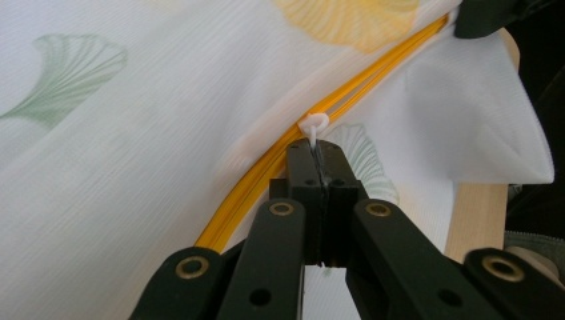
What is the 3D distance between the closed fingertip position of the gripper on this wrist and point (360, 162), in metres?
0.04

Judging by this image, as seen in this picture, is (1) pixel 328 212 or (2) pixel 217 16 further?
(2) pixel 217 16

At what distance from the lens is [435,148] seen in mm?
165

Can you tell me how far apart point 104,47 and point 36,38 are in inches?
0.76

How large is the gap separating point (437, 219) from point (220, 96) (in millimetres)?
129

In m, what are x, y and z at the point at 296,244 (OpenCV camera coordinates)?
(0.003, 0.018, 0.061)

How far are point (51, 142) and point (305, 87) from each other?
8.8cm

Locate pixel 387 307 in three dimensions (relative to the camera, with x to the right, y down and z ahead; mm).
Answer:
(23, 32, 62)

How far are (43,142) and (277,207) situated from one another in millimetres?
75

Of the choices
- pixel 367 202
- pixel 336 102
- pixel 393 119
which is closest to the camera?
pixel 367 202

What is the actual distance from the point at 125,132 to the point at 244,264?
0.07 meters

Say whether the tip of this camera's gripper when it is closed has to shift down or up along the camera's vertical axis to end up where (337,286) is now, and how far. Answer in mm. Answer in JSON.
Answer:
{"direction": "down", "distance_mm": 46}

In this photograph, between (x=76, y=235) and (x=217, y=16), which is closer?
(x=76, y=235)

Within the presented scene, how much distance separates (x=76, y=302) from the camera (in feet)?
0.27

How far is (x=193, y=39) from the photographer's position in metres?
0.10

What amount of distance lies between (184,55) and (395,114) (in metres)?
0.12

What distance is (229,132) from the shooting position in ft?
0.32

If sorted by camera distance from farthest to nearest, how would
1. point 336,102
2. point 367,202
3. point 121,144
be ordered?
point 336,102, point 121,144, point 367,202

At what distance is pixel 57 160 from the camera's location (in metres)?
0.09

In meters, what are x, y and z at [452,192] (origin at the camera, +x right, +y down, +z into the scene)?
(0.098, 0.019, 0.166)

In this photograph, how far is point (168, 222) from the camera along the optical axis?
0.09m

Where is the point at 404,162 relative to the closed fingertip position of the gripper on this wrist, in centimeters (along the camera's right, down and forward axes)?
(5.5, -0.1, 4.2)

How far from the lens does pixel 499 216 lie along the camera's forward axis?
20.4cm

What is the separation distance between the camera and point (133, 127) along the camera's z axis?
0.318ft

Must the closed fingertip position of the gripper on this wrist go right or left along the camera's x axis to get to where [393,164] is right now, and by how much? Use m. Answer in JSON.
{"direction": "right", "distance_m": 0.047}

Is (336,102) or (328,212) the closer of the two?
(328,212)

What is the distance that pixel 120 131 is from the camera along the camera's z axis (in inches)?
3.79
